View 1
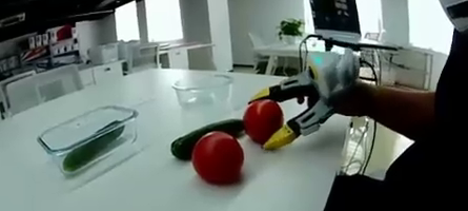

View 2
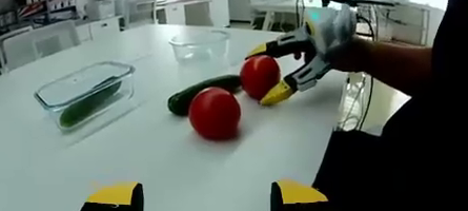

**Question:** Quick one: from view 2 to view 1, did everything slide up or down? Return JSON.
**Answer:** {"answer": "down"}

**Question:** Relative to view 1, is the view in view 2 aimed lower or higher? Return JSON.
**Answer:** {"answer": "lower"}

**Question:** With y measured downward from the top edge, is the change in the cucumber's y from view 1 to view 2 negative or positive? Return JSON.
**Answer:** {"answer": "negative"}

